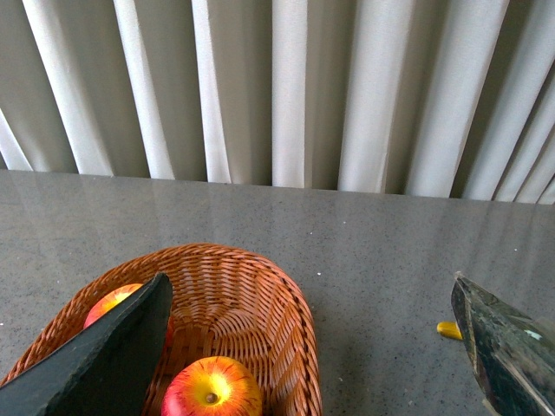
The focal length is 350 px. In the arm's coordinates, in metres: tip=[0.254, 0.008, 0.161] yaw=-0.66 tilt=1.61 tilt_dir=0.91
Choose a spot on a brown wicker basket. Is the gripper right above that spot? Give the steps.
Brown wicker basket: pixel (238, 308)
Spot straight below the gripper: below the picture
Gap right in the picture ≈ -0.047 m
Gap up in the picture ≈ 0.217 m
Picture right, in the arm's axes = (cos(yaw), sin(yaw)) = (cos(-0.66), sin(-0.66)) = (0.790, -0.613)
Picture up, in the arm's axes = (-sin(yaw), cos(yaw)) = (0.613, 0.790)
Move = gap right · picture right + gap up · picture up = -0.047 · (0.790, -0.613) + 0.217 · (0.613, 0.790) = (0.096, 0.200) m
New position = tip + move = (0.254, 0.008) + (0.096, 0.200) = (0.350, 0.208) m
Length of the move = √(0.096² + 0.200²) = 0.222 m
Lined up (within 0.02 m)? 0.222 ≥ 0.02, so no
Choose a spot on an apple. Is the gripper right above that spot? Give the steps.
Apple: pixel (214, 386)
Spot straight below the gripper: below the picture
Gap right in the picture ≈ -0.049 m
Gap up in the picture ≈ 0.081 m
Picture right, in the arm's axes = (cos(yaw), sin(yaw)) = (cos(-0.66), sin(-0.66)) = (0.790, -0.613)
Picture up, in the arm's axes = (-sin(yaw), cos(yaw)) = (0.613, 0.790)
Move = gap right · picture right + gap up · picture up = -0.049 · (0.790, -0.613) + 0.081 · (0.613, 0.790) = (0.011, 0.094) m
New position = tip + move = (0.254, 0.008) + (0.011, 0.094) = (0.265, 0.102) m
Length of the move = √(0.011² + 0.094²) = 0.095 m
Lined up (within 0.02 m)? 0.095 ≥ 0.02, so no
